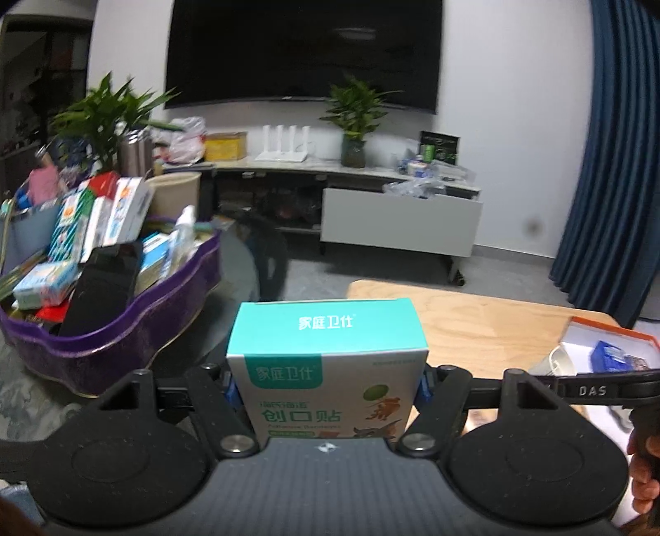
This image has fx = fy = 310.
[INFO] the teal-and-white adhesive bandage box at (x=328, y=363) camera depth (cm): 9.4
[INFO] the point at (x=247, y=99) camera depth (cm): 126.9
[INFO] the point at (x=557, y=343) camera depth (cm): 38.1
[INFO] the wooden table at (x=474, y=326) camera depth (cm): 42.3
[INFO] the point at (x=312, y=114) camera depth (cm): 132.3
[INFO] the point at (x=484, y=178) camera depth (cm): 141.3
